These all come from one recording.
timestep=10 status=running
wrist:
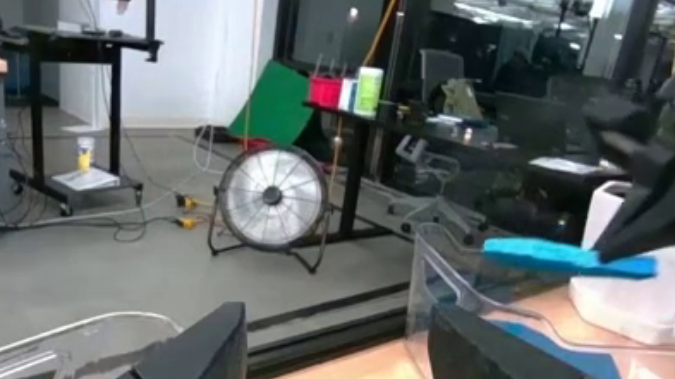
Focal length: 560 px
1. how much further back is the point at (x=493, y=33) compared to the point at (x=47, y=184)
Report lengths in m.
~0.74 m.
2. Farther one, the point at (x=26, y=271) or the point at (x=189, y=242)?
The point at (x=189, y=242).
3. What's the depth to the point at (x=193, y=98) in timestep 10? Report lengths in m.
~4.29 m.
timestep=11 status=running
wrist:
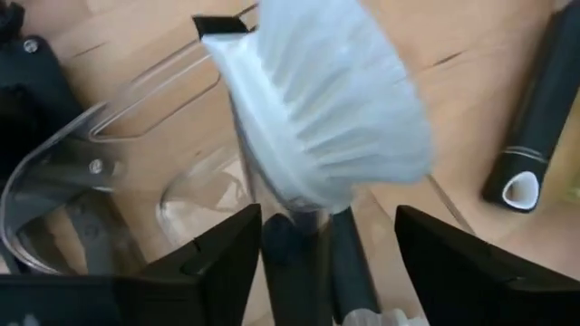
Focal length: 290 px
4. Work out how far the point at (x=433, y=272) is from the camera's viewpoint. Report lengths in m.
~0.07 m.
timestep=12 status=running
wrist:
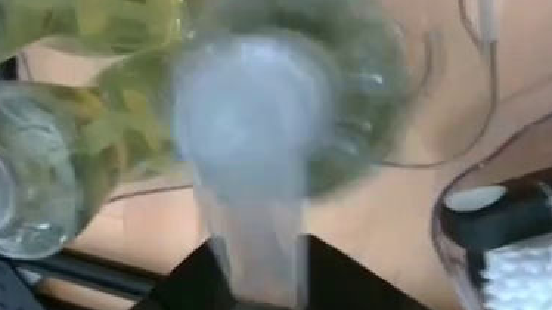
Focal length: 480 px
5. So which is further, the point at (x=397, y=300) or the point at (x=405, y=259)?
The point at (x=405, y=259).
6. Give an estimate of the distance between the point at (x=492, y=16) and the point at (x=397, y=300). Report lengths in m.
~0.27 m.
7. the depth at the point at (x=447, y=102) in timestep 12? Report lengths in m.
~0.32 m.
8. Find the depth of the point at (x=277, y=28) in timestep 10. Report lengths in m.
~4.43 m.
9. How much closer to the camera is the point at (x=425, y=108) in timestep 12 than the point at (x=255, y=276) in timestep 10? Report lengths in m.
2.00 m.
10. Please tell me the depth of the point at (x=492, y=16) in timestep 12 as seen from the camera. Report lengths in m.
~0.30 m.
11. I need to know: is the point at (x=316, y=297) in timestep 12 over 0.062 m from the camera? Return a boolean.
True
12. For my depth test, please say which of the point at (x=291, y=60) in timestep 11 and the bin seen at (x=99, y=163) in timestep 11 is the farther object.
The bin seen at (x=99, y=163) in timestep 11.
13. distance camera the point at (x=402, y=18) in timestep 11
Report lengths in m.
~0.25 m.
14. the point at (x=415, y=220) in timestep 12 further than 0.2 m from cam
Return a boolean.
True
